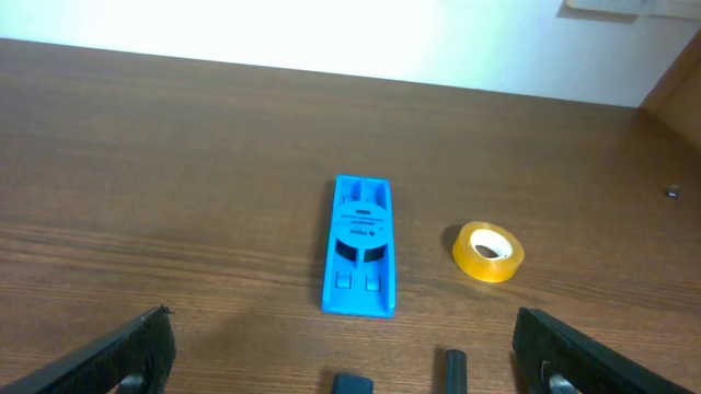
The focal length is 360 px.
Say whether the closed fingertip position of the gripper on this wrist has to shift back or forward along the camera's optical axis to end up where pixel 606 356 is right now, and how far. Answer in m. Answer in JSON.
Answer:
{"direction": "back", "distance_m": 0.028}

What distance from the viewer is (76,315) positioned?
0.774ft

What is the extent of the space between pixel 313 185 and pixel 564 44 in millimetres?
494

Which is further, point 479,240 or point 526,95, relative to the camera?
point 526,95

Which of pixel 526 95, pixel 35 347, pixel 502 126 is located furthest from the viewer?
pixel 526 95

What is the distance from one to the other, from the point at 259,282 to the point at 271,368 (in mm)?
67

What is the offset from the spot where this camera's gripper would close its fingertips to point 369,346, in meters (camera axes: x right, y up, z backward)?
(0.016, -0.069, -0.149)

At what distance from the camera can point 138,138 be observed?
15.62 inches

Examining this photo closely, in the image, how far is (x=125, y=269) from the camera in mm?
267

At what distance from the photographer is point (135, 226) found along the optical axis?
0.984ft

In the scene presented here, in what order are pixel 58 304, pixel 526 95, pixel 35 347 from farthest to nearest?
1. pixel 526 95
2. pixel 58 304
3. pixel 35 347

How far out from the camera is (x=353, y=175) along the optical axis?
38.8cm

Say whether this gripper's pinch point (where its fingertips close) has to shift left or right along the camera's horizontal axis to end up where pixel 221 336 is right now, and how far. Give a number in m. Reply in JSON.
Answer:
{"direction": "left", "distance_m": 0.084}

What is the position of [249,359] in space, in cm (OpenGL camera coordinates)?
(-6.3, -10.5, -22.7)

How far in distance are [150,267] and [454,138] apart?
38.2 cm

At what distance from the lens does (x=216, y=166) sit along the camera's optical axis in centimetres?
37.3

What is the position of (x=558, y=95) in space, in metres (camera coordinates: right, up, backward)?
(0.374, 0.178, -0.626)

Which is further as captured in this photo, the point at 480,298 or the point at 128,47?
the point at 128,47

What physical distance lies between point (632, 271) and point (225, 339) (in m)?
0.357

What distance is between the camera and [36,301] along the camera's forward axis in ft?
0.788

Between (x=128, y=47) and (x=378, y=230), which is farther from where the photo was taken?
(x=128, y=47)

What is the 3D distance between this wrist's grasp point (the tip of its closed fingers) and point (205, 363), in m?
0.171

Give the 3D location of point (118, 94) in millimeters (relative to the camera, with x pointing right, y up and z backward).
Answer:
(-303, 134, -467)

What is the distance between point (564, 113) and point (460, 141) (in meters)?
0.245

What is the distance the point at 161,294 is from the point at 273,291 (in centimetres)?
7.9

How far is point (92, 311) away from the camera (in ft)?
0.785

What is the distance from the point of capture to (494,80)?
608 millimetres
